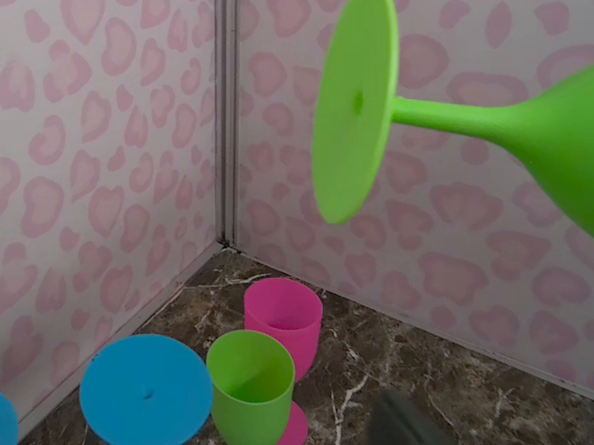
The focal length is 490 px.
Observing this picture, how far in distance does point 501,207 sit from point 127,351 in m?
0.629

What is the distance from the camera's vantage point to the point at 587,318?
827mm

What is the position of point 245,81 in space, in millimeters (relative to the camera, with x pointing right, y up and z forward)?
(-91, 232, 856)

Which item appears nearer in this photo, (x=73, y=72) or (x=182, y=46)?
(x=73, y=72)

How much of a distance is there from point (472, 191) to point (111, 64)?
54.1 cm

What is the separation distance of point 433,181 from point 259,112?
287 millimetres

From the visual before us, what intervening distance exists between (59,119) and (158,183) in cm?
24.1

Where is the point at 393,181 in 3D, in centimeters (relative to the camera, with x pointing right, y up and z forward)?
(13.7, 6.6, 84.3)

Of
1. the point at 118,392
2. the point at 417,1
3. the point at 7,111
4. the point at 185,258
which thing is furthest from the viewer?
the point at 185,258

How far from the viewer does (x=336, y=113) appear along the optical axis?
180 millimetres

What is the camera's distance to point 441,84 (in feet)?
2.470

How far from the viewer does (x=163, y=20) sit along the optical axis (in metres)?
0.669

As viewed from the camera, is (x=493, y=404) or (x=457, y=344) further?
(x=457, y=344)

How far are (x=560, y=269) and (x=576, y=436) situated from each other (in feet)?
0.634

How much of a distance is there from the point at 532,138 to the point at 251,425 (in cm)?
38.1

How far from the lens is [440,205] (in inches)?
32.75

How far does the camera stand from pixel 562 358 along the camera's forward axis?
86.5 centimetres

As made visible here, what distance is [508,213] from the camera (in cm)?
80.3

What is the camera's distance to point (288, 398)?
49.4cm

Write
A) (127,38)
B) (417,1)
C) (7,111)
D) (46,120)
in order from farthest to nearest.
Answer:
(417,1), (127,38), (46,120), (7,111)

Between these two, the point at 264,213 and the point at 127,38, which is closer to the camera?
the point at 127,38

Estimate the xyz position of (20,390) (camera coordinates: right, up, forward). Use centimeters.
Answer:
(-35.4, -20.7, 59.7)

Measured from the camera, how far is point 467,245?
0.844 meters
